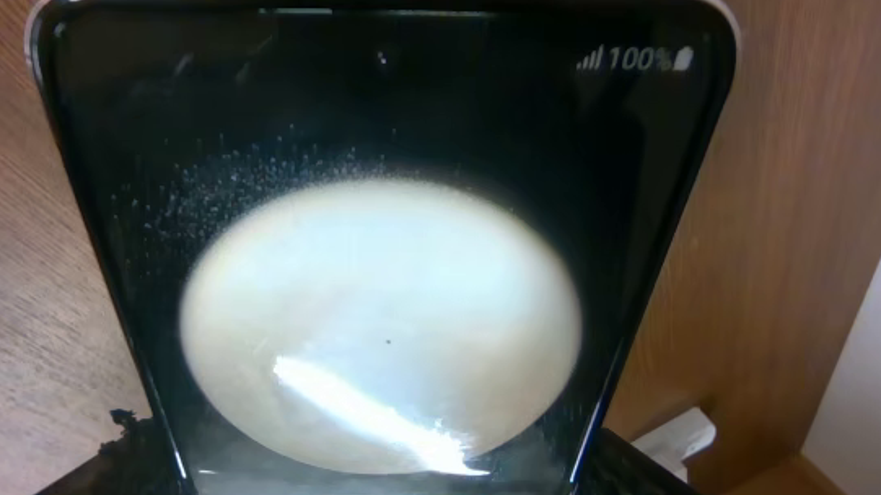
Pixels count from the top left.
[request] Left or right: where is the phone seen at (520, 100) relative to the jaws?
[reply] Should be right.
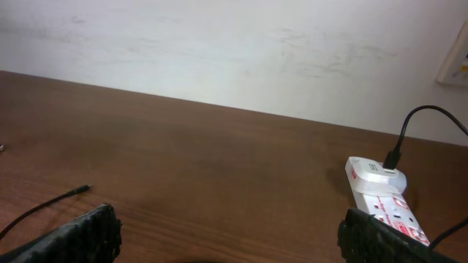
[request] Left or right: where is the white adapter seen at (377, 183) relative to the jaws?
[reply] Should be right.
